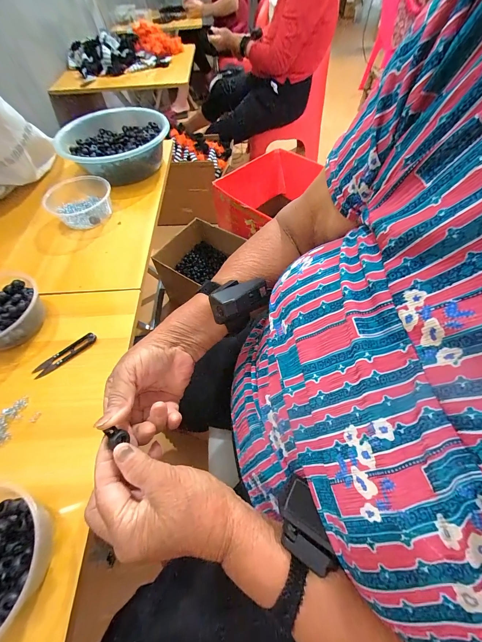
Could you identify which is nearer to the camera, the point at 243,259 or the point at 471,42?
the point at 471,42

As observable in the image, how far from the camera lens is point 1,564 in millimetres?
261

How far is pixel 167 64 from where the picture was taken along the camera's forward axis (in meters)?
1.211

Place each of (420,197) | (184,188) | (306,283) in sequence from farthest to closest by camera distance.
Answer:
1. (184,188)
2. (306,283)
3. (420,197)

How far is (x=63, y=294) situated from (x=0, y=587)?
1.305 feet

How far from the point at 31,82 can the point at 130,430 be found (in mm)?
1408

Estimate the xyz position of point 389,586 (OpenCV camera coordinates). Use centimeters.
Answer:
(8.0, 14.4, 14.0)

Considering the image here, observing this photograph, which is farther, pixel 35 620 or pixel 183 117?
pixel 183 117

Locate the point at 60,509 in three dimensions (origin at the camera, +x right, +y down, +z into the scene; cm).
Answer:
(-21.6, 22.7, 31.1)

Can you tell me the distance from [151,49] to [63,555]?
67.92 inches

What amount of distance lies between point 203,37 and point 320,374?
2466 mm

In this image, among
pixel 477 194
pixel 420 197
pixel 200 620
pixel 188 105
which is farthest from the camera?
pixel 188 105

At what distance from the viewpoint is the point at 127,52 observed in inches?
44.40

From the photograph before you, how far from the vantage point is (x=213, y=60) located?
2054mm

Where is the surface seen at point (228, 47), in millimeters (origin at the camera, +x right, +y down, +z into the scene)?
(-54, -1211, 1147)

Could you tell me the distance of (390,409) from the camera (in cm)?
15.0

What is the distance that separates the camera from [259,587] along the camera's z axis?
0.182 m

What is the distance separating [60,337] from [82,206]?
1.135ft

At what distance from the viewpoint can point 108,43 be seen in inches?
43.75

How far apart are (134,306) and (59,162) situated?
0.531m

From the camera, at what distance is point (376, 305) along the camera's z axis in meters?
0.163

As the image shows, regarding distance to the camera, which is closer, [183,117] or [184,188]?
[184,188]

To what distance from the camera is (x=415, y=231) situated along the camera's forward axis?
0.461ft
